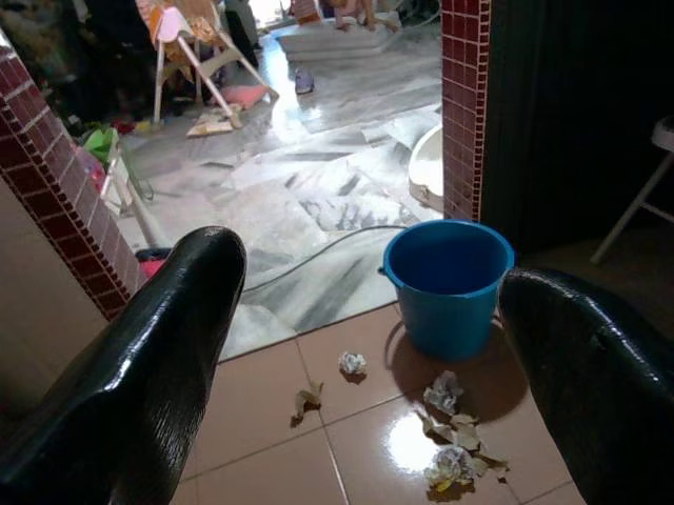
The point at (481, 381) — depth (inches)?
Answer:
Roughly 38.1 in
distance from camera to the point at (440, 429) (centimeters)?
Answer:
Roughly 89.8 cm
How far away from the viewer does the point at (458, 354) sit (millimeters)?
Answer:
Roughly 999 mm
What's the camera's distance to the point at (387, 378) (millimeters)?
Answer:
Roughly 1014 mm
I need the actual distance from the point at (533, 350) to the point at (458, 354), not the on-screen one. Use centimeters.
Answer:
Roughly 96.7 cm
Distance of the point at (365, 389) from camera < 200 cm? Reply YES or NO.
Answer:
YES
